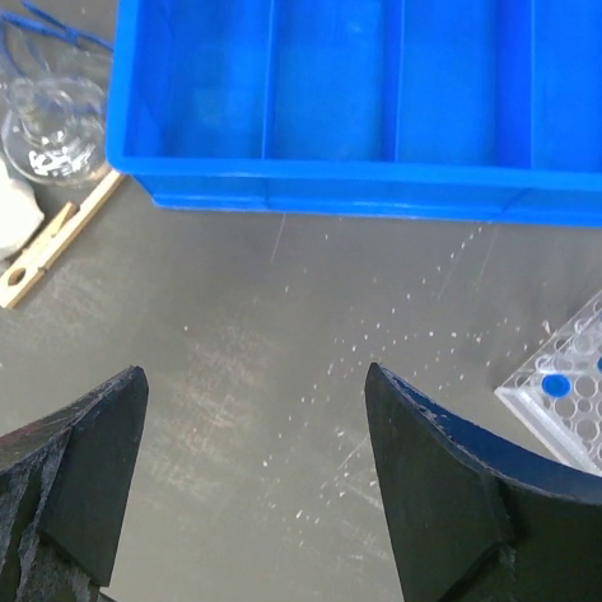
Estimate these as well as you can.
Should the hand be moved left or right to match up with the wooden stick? left
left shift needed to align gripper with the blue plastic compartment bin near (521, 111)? no
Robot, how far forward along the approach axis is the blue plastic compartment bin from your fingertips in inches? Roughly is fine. 9 inches
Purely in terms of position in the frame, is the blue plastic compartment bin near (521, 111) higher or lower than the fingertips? higher
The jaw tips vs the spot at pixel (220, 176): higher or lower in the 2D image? lower
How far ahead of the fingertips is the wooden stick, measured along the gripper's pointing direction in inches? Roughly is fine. 8 inches
